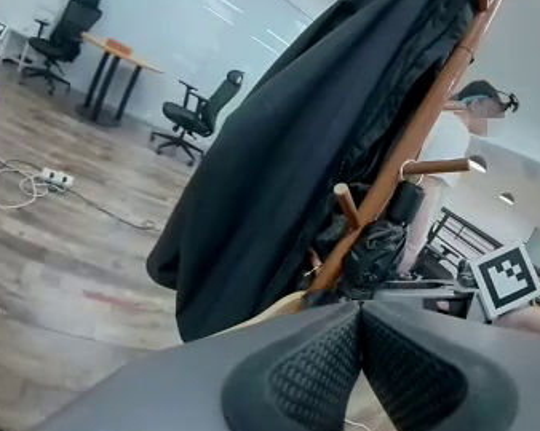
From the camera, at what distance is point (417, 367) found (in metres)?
0.064

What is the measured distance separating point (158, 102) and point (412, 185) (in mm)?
3496

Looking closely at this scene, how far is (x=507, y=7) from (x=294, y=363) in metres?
3.731

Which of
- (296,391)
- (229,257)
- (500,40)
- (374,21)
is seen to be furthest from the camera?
(500,40)

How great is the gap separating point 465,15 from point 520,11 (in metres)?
3.271

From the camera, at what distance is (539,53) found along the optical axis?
4.212ft

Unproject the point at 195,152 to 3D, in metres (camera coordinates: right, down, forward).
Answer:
(-0.912, -0.733, 2.946)

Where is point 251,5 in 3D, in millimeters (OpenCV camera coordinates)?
(-475, -2912, 2797)

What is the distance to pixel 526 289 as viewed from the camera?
5.93 inches

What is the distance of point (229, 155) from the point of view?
0.981ft

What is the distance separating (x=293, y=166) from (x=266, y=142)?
0.049 m

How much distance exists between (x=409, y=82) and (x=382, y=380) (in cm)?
32.9

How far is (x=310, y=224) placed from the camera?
353mm

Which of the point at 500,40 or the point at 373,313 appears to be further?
the point at 500,40

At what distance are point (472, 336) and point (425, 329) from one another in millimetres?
16

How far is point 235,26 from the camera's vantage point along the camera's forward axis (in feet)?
9.447

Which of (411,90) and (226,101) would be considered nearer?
(411,90)

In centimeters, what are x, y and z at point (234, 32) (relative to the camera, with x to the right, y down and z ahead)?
(-65.6, -246.5, 290.8)

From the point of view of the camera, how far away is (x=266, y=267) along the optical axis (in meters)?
0.380

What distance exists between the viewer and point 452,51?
223mm

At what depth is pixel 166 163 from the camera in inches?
97.03

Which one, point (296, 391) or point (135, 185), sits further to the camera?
point (135, 185)

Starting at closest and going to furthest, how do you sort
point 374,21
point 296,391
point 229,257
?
point 296,391, point 374,21, point 229,257
